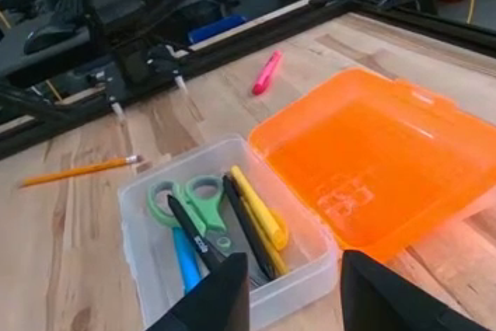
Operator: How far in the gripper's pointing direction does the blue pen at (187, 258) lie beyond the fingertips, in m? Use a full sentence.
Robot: Along the gripper's pointing direction, the blue pen at (187, 258) lies ahead of the fingertips by 0.212 meters.
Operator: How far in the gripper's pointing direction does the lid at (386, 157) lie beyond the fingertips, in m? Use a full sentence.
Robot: Along the gripper's pointing direction, the lid at (386, 157) lies ahead of the fingertips by 0.280 meters.
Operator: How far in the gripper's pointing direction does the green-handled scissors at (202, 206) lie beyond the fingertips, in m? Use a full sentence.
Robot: Along the gripper's pointing direction, the green-handled scissors at (202, 206) lies ahead of the fingertips by 0.269 meters.
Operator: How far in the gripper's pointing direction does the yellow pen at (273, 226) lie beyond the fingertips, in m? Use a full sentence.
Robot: Along the gripper's pointing direction, the yellow pen at (273, 226) lies ahead of the fingertips by 0.223 meters.
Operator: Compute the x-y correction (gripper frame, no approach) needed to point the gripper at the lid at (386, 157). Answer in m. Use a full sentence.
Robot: The alignment correction needed for the lid at (386, 157) in the tool frame is 0.106 meters to the right and 0.056 meters down.
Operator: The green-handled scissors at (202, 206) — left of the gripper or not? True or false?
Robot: True
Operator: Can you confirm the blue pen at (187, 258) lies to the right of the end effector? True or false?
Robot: False
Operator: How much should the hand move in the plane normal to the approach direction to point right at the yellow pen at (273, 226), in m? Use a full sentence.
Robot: Aligning the claw with the yellow pen at (273, 226) in the gripper frame takes 0.008 meters to the right and 0.094 meters down.
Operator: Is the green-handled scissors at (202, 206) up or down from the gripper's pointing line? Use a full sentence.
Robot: In the end effector's frame, pointing straight at the green-handled scissors at (202, 206) requires the gripper to move down.
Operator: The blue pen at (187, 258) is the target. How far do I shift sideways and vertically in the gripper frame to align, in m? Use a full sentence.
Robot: In the end effector's frame, pointing the fingers straight at the blue pen at (187, 258) calls for a shift of 0.059 meters to the left and 0.117 meters down.
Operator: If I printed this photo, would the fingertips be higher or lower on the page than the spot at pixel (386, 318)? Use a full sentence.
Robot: The fingertips are higher in the photo.
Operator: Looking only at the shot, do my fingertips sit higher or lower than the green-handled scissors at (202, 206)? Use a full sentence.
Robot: The fingertips are lower in the shot.
